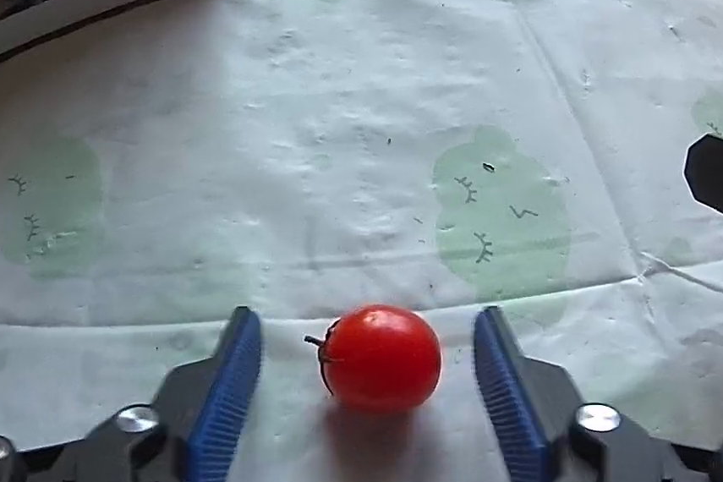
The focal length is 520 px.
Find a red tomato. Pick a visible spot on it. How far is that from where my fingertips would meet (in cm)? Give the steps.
Where the fingertips would meet: at (362, 325), depth: about 13.1 cm
Red tomato: at (380, 354), depth: about 11.1 cm
Ahead = object depth - fingertip depth = 11.1 - 13.1 = -2.0 cm
Right of the fingertips: about 0.4 cm
Down from the fingertips: about 0.2 cm
Distance = sqrt(ahead^2 + right^2 + down^2) = sqrt((-2.0)^2 + 0.4^2 + 0.2^2) = 2.0 cm
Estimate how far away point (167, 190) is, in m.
0.162
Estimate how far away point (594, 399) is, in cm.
12.3
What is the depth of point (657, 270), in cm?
14.7
